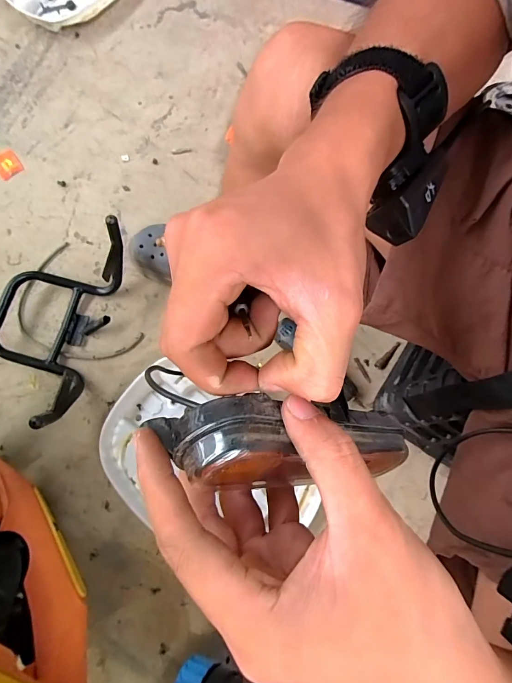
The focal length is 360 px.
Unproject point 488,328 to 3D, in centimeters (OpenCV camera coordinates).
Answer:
(20.2, -1.2, 31.2)

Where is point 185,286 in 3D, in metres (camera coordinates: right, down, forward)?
(-0.025, -0.019, 0.126)

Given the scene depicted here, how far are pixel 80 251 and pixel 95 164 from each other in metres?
0.21

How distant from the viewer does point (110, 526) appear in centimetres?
59.8

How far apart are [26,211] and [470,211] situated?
801mm

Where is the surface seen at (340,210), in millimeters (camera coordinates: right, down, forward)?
(35, -55, 149)

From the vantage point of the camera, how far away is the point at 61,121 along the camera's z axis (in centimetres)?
79.2

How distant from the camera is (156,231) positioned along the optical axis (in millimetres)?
665

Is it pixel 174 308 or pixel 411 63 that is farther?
pixel 411 63

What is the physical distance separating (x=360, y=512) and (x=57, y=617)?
0.43 metres

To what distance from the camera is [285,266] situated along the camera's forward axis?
13.2 cm

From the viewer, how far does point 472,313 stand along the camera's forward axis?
1.025ft

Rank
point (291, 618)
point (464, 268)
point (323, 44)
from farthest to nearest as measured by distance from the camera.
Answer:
1. point (464, 268)
2. point (323, 44)
3. point (291, 618)

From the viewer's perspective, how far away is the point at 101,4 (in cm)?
83.5

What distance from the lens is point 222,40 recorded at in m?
0.83

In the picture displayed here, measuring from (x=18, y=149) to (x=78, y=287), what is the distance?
1.248 feet

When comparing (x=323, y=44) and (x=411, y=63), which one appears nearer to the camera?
(x=411, y=63)

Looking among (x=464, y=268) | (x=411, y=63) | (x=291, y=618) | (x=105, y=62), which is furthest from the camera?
(x=105, y=62)

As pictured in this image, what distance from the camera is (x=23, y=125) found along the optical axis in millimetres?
786

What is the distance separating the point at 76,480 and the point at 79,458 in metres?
0.04

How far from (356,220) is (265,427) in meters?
0.10

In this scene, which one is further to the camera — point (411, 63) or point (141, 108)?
point (141, 108)

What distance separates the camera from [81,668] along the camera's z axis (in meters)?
0.36
